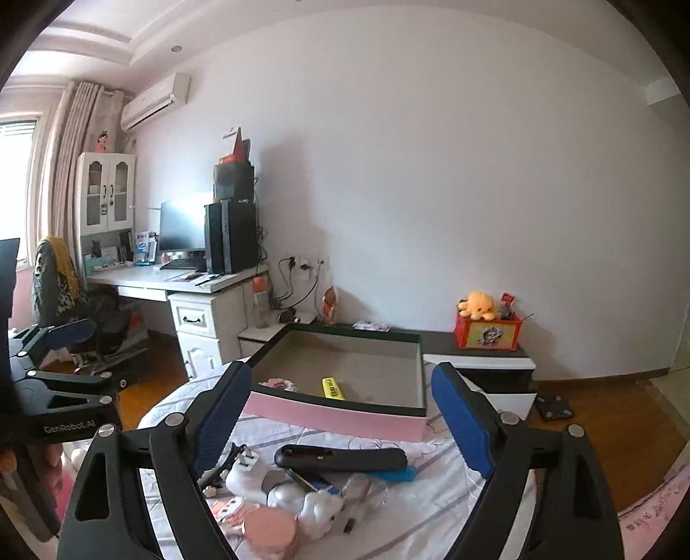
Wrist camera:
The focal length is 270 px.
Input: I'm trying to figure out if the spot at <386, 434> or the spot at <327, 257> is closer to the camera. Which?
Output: the spot at <386, 434>
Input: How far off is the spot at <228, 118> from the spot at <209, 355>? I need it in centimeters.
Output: 149.8 cm
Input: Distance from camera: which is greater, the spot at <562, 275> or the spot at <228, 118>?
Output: the spot at <228, 118>
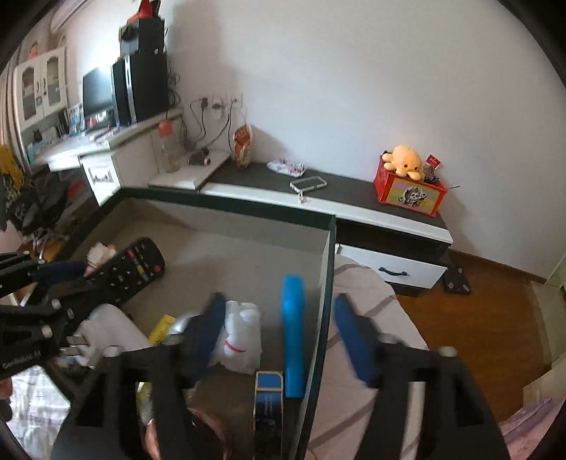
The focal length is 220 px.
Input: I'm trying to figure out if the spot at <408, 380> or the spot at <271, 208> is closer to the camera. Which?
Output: the spot at <408, 380>
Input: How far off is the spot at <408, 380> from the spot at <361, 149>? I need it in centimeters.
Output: 110.1 cm
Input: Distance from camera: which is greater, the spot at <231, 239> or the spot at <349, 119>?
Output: the spot at <349, 119>
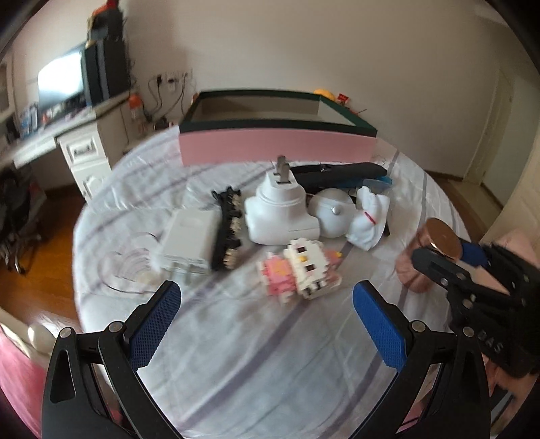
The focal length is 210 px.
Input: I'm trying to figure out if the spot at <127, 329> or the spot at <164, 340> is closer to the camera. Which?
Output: the spot at <127, 329>
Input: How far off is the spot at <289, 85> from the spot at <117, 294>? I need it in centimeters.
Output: 140.8 cm
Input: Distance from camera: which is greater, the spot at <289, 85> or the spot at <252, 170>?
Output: the spot at <289, 85>
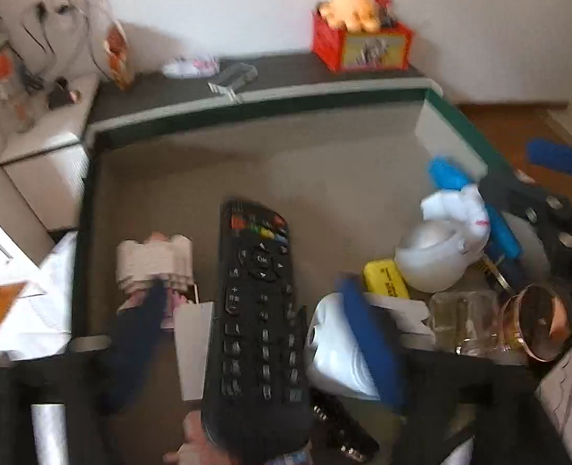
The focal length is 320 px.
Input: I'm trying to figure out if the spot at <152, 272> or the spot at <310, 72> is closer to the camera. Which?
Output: the spot at <152, 272>
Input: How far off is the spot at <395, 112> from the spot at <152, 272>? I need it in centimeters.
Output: 22.5 cm
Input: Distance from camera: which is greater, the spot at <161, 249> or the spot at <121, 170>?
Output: the spot at <121, 170>
